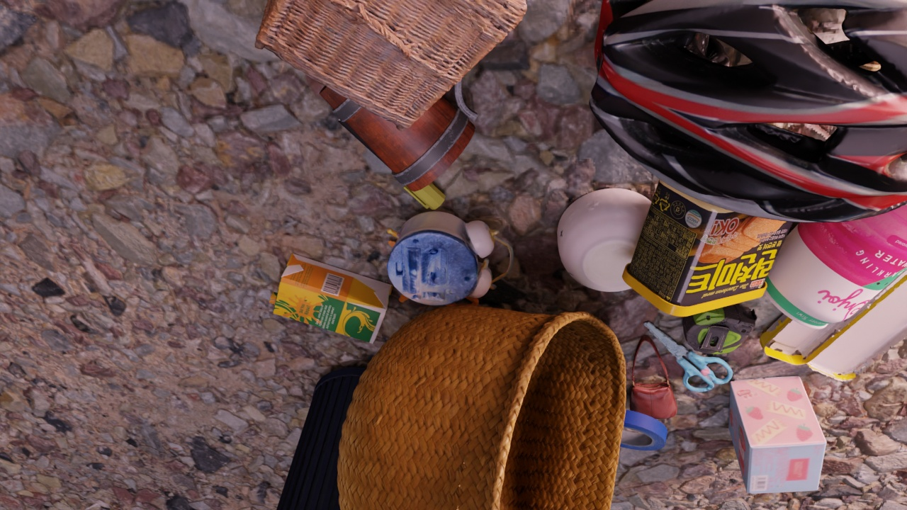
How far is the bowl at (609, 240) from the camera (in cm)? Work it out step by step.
Edges: (604, 188), (604, 292)
True size ≈ 10.0 cm
Apparent size = 292 − 188 = 104 px
Focal length ≈ 650 px
Distance = focal length × true size / apparent size = 650 × 10.0 / 104 = 62.5 cm
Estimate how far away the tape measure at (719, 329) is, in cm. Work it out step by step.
Edges: (683, 337), (756, 320)
True size ≈ 8.0 cm
Apparent size = √((756 − 683)² + (337 − 320)²) = 75 px
Distance = focal length × true size / apparent size = 650 × 8.0 / 75 = 69.3 cm
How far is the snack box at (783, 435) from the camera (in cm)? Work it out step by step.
Edges: (777, 377), (777, 492)
True size ≈ 13.3 cm
Apparent size = 492 − 377 = 115 px
Distance = focal length × true size / apparent size = 650 × 13.3 / 115 = 75.2 cm
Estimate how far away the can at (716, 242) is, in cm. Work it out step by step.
Edges: (639, 235), (766, 285)
True size ≈ 11.8 cm
Apparent size = √((766 − 639)² + (285 − 235)²) = 136 px
Distance = focal length × true size / apparent size = 650 × 11.8 / 136 = 56.4 cm
